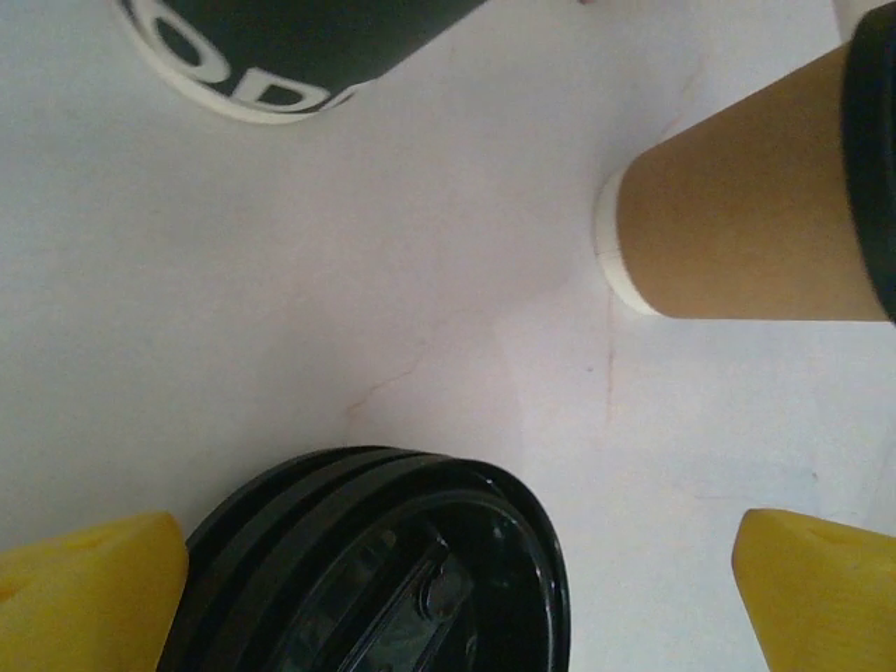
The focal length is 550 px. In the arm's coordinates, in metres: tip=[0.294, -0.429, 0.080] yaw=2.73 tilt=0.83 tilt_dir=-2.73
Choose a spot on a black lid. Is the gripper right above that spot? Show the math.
Black lid: at (427, 595)
Going straight down, the gripper lands at: (403, 522)
Gap right in the image ~ 0.008 m
Gap up in the image ~ -0.015 m
Image right, in the arm's axes = (cos(yaw), sin(yaw)) = (cos(2.73), sin(2.73)) = (-0.916, 0.400)
Image up, in the arm's axes = (-sin(yaw), cos(yaw)) = (-0.400, -0.916)
Move = gap right * image right + gap up * image up = 0.008 * (-0.916, 0.400) + (-0.015) * (-0.400, -0.916) = (-0.001, 0.017) m
New position = tip + move = (0.294, -0.429) + (-0.001, 0.017) = (0.293, -0.412) m
Length of the move = sqrt((-0.001)**2 + 0.017**2) = 0.017 m
Lined up (within 0.02 m)? 0.017 < 0.02, so yes
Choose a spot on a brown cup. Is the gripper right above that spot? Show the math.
Brown cup: at (725, 223)
Going straight down, the gripper lands at: (403, 522)
Gap right in the image ~ 0.098 m
Gap up in the image ~ 0.075 m
Image right, in the arm's axes = (cos(yaw), sin(yaw)) = (cos(2.73), sin(2.73)) = (-0.916, 0.400)
Image up, in the arm's axes = (-sin(yaw), cos(yaw)) = (-0.400, -0.916)
Move = gap right * image right + gap up * image up = 0.098 * (-0.916, 0.400) + 0.075 * (-0.400, -0.916) = (-0.120, -0.029) m
New position = tip + move = (0.294, -0.429) + (-0.120, -0.029) = (0.174, -0.458) m
Length of the move = sqrt((-0.120)**2 + (-0.029)**2) = 0.123 m
Lined up (within 0.02 m)? 0.123 >= 0.02, so no
